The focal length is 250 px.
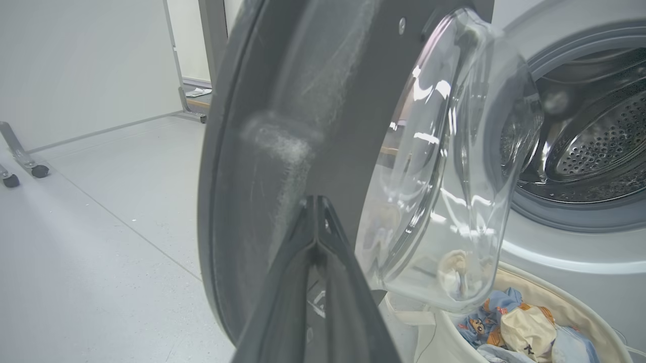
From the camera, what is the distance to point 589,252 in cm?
44.8

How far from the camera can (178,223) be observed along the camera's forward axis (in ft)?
2.88

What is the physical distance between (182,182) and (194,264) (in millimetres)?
490

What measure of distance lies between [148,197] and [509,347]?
3.878ft

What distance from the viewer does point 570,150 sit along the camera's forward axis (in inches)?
25.50

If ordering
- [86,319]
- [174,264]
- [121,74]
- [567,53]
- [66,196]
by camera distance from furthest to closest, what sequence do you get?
[121,74] > [66,196] > [174,264] > [86,319] > [567,53]

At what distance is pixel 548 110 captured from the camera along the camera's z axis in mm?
640

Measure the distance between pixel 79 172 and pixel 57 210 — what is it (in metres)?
0.32

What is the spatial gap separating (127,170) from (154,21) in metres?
0.86

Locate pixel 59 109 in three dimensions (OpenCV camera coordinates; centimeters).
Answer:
(-127.6, -32.5, 115.8)

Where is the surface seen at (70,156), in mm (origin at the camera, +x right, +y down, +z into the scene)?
(-1310, -105, 1256)

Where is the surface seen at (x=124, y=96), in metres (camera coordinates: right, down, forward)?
(-1.110, -0.454, 1.378)

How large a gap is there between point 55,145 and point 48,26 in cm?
55.5

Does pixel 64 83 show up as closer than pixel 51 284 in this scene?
No

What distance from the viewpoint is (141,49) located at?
135.2 centimetres

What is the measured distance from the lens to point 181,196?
3.303ft

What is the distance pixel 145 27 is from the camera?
1.32 metres

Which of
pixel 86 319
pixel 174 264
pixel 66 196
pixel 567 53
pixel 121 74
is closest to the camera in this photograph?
pixel 567 53

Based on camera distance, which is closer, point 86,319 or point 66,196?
point 86,319

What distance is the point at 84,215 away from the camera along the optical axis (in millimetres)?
875

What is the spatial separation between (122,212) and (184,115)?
1.04 meters

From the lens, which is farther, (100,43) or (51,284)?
(100,43)

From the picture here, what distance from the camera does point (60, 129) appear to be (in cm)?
119.0
